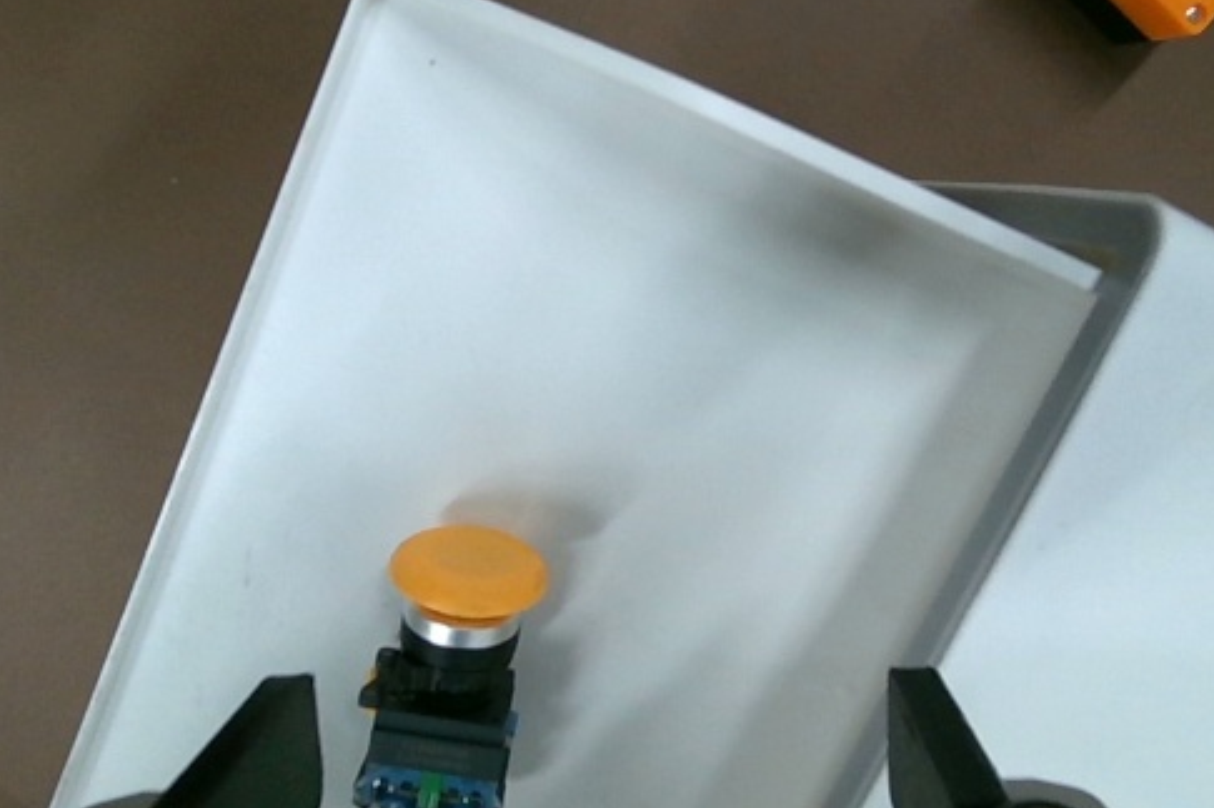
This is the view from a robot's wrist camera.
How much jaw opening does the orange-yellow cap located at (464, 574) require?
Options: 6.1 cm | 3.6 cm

3.6 cm

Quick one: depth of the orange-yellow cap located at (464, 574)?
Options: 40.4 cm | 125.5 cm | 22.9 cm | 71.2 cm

22.9 cm

